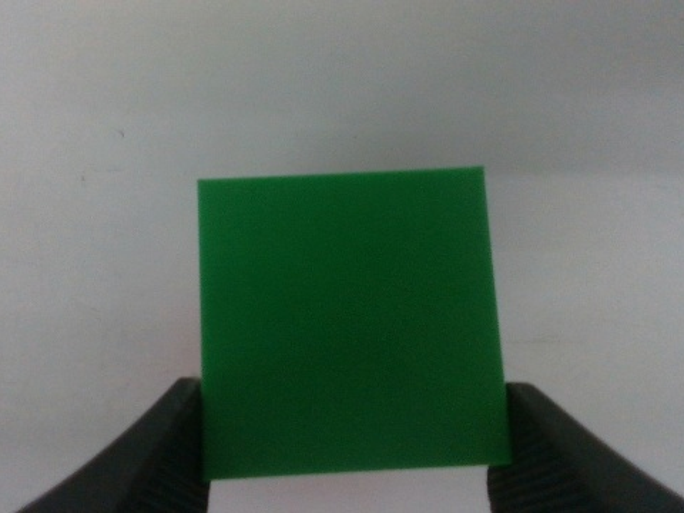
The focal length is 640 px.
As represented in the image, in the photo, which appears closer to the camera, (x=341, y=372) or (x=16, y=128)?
(x=341, y=372)

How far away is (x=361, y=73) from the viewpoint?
0.752ft

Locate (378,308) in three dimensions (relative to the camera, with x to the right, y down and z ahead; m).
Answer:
(0.006, 0.009, 0.108)

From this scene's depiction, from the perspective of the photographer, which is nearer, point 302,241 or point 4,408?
point 302,241

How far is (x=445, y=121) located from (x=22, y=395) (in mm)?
170

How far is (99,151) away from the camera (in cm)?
21.5

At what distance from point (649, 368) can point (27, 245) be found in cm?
21.3

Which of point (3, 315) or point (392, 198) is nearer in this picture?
point (392, 198)

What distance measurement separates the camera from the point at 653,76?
0.239 metres

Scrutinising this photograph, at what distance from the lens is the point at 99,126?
8.51 inches

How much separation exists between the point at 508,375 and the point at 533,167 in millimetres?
73

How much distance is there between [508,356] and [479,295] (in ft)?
0.401

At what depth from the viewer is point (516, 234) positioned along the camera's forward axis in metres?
0.228

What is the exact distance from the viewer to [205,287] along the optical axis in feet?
0.352

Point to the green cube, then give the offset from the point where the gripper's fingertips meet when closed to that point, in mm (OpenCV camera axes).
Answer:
(348,335), offset (0, -18, -12)

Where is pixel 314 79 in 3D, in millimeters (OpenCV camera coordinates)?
(-10, -62, 227)

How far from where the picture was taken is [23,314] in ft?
0.686

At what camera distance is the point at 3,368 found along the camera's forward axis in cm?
20.7
